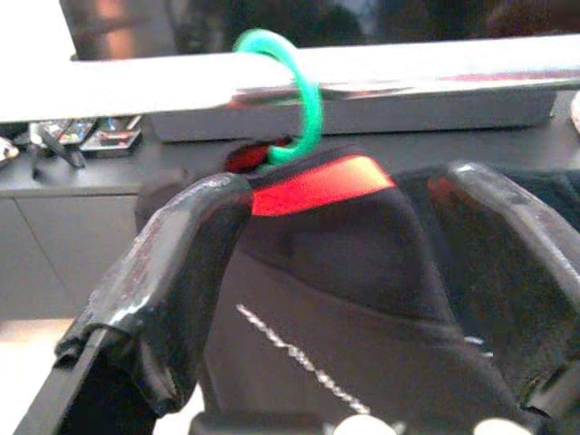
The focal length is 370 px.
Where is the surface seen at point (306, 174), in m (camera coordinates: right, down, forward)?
(0.005, -0.013, 0.118)

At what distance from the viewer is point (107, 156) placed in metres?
0.725

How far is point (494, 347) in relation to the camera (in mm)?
76

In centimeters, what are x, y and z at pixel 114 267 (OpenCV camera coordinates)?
(-3.1, 0.9, 6.4)

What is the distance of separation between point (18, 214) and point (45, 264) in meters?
0.126

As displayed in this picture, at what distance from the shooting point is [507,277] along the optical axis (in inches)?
2.80

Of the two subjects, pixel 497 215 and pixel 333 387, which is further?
pixel 333 387

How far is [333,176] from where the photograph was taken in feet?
0.380

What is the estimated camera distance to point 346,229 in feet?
0.374

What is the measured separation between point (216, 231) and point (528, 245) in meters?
0.059

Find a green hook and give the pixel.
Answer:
(311, 109)

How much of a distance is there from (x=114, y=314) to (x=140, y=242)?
0.015 m

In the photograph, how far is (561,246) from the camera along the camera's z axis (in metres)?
0.062

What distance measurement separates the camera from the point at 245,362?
220 millimetres

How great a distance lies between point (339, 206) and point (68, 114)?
117 mm

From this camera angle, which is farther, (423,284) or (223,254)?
(423,284)

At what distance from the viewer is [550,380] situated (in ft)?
0.200

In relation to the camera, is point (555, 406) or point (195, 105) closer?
point (555, 406)
